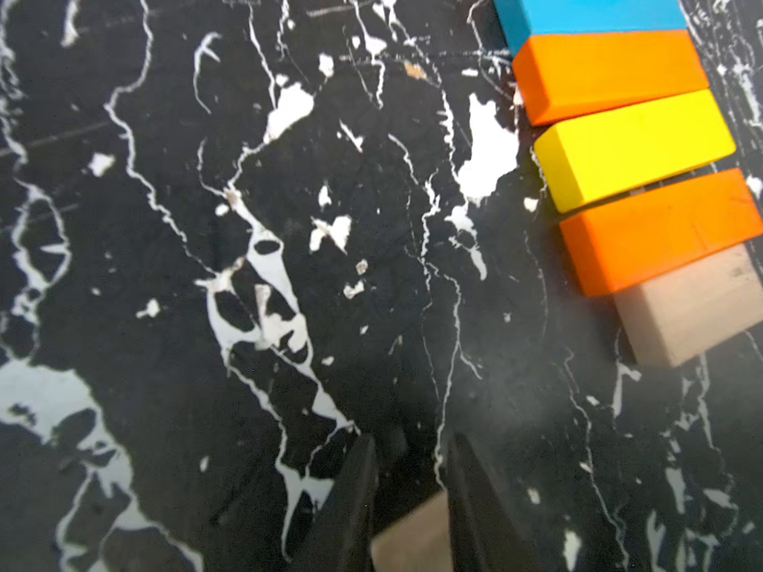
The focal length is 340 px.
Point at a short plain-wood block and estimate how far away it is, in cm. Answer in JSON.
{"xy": [683, 311], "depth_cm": 12.5}
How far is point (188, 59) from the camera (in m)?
0.11
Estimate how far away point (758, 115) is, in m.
0.18
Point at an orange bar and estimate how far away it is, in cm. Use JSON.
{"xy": [649, 233], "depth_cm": 12.8}
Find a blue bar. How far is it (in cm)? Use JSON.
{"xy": [547, 2], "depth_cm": 13.9}
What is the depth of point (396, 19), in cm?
13.5
